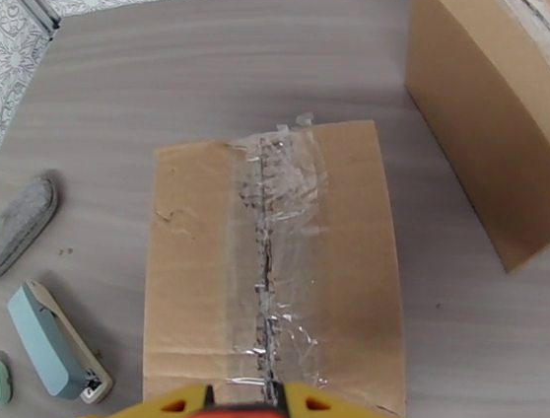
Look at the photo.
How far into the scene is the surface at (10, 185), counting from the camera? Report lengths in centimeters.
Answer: around 48.5 centimeters
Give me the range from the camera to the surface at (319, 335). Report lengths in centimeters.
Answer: around 19.2 centimeters
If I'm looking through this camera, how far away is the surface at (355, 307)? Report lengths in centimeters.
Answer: around 19.3 centimeters
